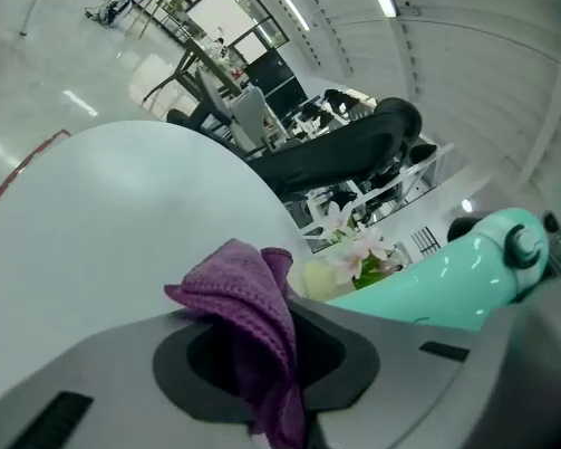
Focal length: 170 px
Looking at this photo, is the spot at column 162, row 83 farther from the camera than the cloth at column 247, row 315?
Yes
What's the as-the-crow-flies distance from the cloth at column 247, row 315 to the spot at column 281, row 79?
2.32 m
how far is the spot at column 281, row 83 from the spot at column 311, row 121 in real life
0.68 m
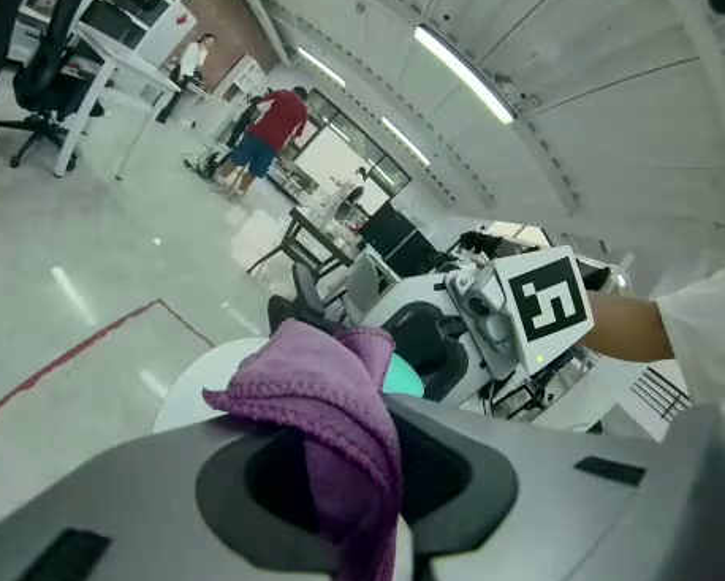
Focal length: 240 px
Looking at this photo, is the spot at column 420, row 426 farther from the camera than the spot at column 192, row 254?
No
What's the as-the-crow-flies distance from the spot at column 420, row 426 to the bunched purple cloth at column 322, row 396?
0.04 m
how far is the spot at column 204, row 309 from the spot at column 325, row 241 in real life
0.93 m
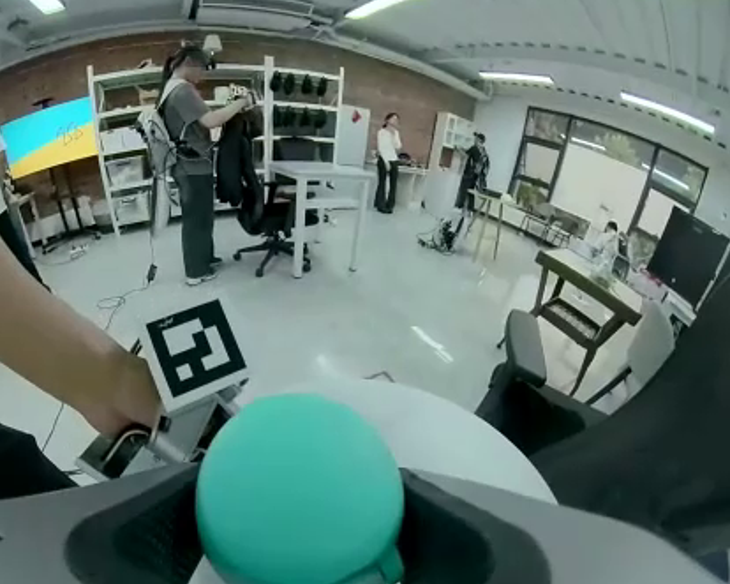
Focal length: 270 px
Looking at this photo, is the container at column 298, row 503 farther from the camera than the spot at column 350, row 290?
No
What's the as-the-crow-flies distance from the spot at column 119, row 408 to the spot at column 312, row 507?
0.17 m
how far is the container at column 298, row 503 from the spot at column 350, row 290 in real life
1.93 m
